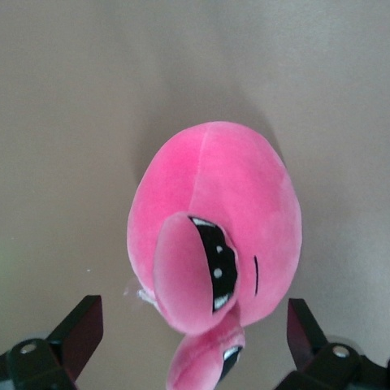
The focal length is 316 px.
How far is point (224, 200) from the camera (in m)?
0.19
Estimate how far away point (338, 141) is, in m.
0.28
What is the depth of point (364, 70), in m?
0.26
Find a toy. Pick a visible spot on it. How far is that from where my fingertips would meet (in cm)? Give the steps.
Where the fingertips would meet: at (195, 317), depth ≈ 16.4 cm
Toy: at (221, 203), depth ≈ 18.8 cm
Ahead = object depth − fingertip depth = 18.8 − 16.4 = 2.4 cm
Right of the fingertips ≈ 1.4 cm
Down from the fingertips ≈ -5.9 cm
Straight-line distance = √(ahead² + right² + down²) = √(2.4² + 1.4² + (-5.9)²) = 6.5 cm
